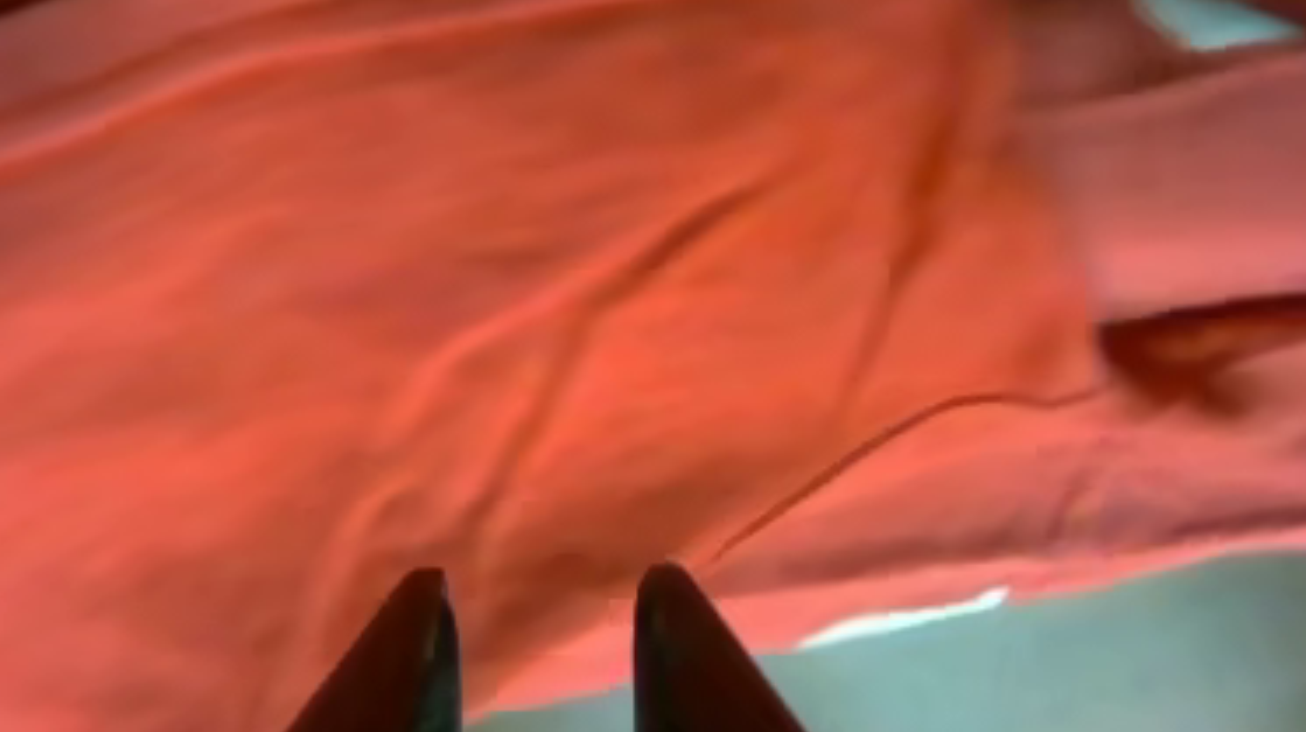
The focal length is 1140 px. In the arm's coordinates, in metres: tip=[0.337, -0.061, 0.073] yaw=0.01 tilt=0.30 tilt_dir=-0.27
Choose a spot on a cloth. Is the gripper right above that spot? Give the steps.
Cloth: pixel (547, 232)
Where the gripper would land: (414, 250)
Error right in the image ≈ 0.018 m
Error up in the image ≈ 0.000 m
Image right, in the arm's axes = (cos(yaw), sin(yaw)) = (cos(0.01), sin(0.01)) = (1.000, 0.010)
Image up, in the arm's axes = (-sin(yaw), cos(yaw)) = (-0.010, 1.000)
Move = error right × image right + error up × image up = 0.018 × (1.000, 0.010) + 0.000 × (-0.010, 1.000) = (0.018, 0.000) m
Goal = tip + move = (0.337, -0.061) + (0.018, 0.000) = (0.355, -0.061) m
Distance to move = √(0.018² + 0.000²) = 0.018 m
Lined up (within 0.02 m)? 0.018 < 0.02, so yes
